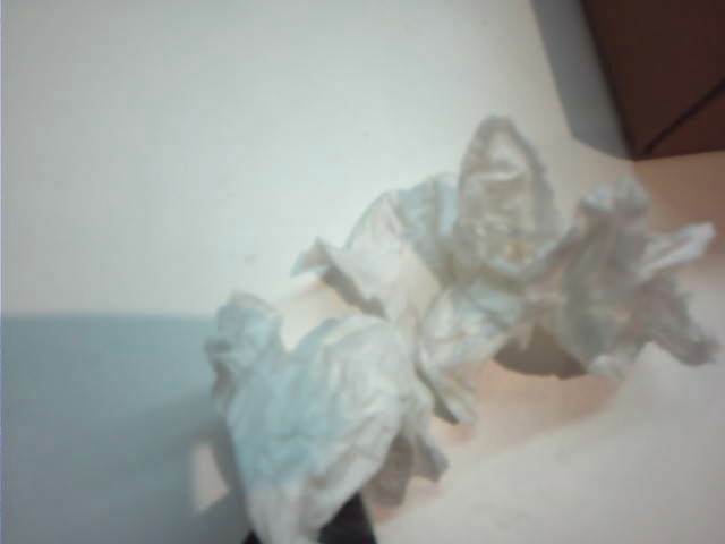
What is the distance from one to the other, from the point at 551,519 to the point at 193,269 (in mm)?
102

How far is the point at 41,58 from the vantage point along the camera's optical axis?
133mm

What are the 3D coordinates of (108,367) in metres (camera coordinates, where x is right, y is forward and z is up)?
(-0.060, 0.117, -0.021)

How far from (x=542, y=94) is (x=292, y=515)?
0.414 feet

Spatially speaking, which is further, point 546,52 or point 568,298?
point 546,52

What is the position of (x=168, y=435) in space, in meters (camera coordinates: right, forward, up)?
(-0.045, 0.115, -0.036)

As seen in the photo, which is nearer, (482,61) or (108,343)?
(108,343)

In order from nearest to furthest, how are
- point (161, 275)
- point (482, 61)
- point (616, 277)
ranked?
1. point (616, 277)
2. point (161, 275)
3. point (482, 61)

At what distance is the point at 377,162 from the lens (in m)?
0.136

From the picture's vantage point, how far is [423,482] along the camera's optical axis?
0.118 m

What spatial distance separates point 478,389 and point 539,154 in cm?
6.6

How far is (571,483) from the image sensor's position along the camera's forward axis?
121 mm

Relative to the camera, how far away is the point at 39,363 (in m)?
0.116

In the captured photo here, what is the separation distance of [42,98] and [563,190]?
137 millimetres

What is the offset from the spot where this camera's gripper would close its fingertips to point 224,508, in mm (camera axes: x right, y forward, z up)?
(-23, 18, -13)

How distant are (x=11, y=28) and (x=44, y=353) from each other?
0.284 feet

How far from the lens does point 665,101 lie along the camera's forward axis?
5.14 inches

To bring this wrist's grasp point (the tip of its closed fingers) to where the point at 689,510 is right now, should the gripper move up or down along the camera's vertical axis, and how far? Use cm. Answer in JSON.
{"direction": "down", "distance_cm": 1.8}

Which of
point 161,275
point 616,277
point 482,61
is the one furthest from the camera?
point 482,61

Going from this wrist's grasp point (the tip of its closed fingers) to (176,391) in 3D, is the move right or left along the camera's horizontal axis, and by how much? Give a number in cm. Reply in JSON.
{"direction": "left", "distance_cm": 3.5}

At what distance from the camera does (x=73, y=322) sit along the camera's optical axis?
11.9 centimetres

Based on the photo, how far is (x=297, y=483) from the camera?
0.080m

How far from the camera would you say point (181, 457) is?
0.114 metres

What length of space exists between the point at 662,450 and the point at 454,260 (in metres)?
0.069

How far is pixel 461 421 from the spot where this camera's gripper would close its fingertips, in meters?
0.037

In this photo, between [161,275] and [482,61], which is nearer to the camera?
[161,275]

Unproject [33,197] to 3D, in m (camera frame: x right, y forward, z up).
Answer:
(-0.081, 0.124, 0.018)
